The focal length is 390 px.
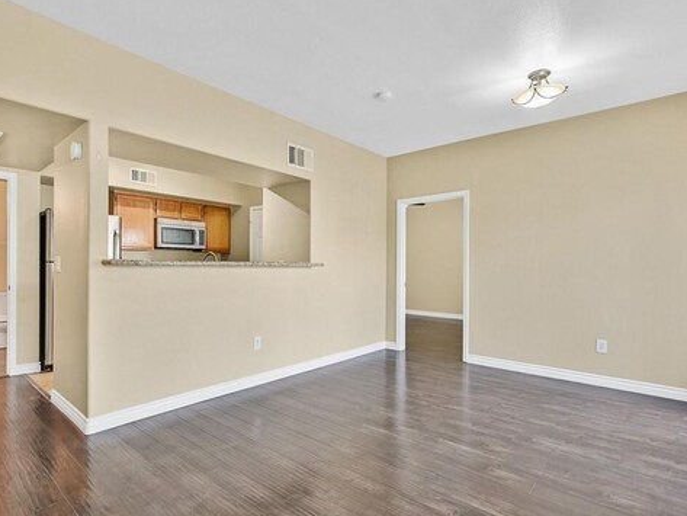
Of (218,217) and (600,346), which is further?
(218,217)

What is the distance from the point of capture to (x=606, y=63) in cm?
323

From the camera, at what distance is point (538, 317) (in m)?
4.50

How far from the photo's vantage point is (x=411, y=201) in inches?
222

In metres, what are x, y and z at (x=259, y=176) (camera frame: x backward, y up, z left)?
(-4.31, 0.90, 0.95)

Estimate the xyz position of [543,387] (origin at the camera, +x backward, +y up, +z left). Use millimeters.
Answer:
(-4032, -1308, -1996)

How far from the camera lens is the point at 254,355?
3.86 metres

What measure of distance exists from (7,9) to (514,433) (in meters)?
4.35

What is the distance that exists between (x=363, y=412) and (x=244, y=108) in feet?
9.80

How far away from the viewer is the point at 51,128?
2.79 metres

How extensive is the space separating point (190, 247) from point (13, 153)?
272cm

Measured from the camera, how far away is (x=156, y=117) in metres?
3.02

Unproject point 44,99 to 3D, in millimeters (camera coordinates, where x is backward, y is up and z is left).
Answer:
(-2430, 1026, 1949)

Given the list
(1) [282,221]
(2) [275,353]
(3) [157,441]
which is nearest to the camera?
(3) [157,441]

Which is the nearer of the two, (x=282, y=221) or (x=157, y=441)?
(x=157, y=441)

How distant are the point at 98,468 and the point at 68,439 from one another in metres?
0.57

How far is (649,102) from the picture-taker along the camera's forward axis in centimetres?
394

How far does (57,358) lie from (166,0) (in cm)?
288

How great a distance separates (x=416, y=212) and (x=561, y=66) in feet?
20.7

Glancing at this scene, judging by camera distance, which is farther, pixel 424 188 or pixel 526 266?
pixel 424 188

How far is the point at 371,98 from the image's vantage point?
3.80 m

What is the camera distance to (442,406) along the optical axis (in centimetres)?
343

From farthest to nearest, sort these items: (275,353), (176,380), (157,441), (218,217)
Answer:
(218,217)
(275,353)
(176,380)
(157,441)
